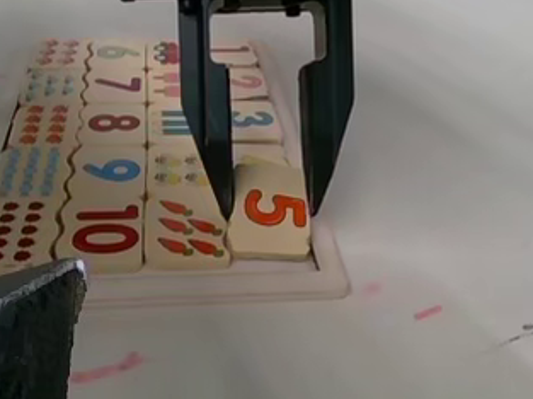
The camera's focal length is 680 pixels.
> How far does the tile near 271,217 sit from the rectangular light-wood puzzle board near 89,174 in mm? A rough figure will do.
Just about 75 millimeters.
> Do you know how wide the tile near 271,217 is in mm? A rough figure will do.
The tile near 271,217: about 27 millimeters.
